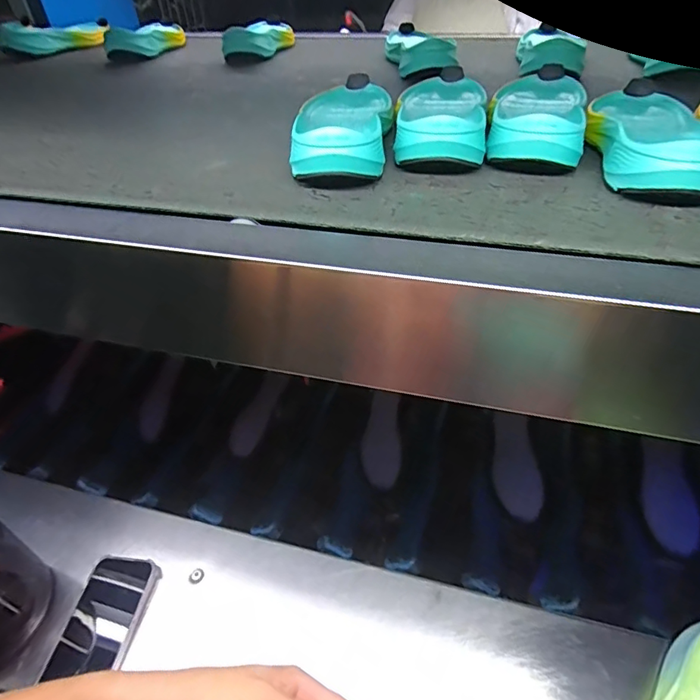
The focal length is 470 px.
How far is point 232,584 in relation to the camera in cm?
54.9

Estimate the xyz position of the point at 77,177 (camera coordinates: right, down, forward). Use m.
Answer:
(-0.237, -0.151, 0.406)

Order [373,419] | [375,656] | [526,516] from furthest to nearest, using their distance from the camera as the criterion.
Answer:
[373,419], [526,516], [375,656]

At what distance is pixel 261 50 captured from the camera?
72.2cm

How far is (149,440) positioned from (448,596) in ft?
1.71

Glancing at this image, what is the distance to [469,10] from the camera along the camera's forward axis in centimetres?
111.5

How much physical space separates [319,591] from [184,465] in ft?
1.09

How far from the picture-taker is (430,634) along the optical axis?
0.50 m

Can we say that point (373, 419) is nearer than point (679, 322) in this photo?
No

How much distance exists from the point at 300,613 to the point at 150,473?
0.35 metres

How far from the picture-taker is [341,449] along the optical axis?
72.4cm

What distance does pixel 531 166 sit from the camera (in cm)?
38.0

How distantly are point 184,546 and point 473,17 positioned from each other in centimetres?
127.0

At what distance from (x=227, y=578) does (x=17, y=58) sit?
0.93 m

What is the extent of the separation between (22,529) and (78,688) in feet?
1.61

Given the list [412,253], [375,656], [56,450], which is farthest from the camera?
[56,450]

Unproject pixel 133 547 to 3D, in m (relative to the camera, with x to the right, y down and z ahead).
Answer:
(-0.268, 0.244, 0.575)

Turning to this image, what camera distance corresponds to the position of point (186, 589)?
21.43 inches

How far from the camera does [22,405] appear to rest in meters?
0.80

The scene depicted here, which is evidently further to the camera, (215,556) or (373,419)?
(373,419)

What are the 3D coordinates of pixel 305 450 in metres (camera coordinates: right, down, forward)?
(-0.070, 0.157, 0.727)

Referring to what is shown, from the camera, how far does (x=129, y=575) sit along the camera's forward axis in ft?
1.80

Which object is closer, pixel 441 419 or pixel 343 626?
pixel 343 626
